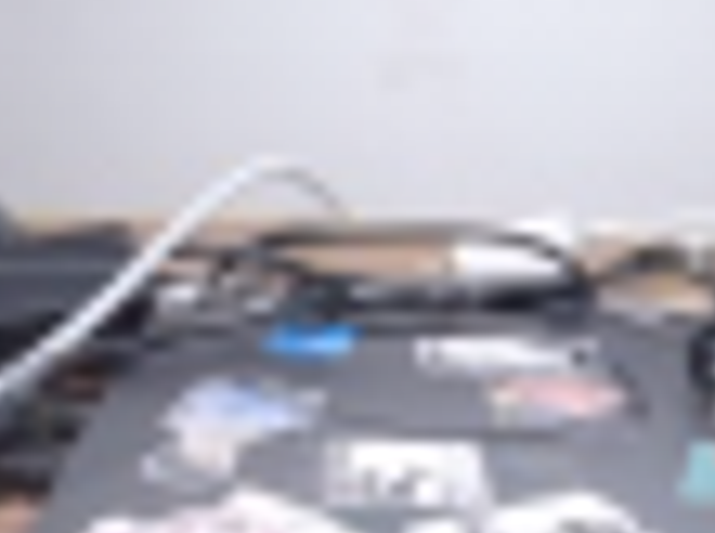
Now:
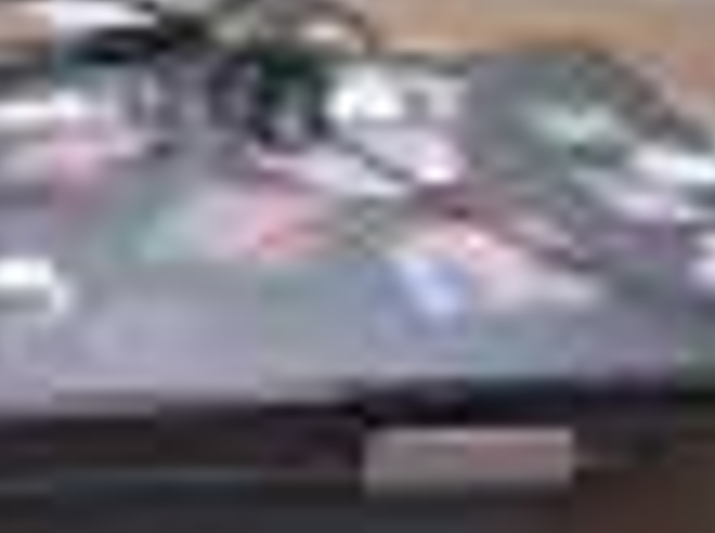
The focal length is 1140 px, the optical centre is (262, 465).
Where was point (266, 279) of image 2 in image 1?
out of view
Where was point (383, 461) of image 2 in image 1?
out of view
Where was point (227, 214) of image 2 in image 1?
out of view
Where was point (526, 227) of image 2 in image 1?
out of view
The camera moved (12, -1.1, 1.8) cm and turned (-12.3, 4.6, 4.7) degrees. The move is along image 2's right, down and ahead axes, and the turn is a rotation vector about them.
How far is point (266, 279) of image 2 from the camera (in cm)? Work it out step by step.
In image 1: out of view, so can't triangulate
Estimated depth ≈ 26.9 cm
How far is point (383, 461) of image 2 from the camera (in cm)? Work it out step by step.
In image 1: out of view, so can't triangulate
Estimated depth ≈ 23.5 cm
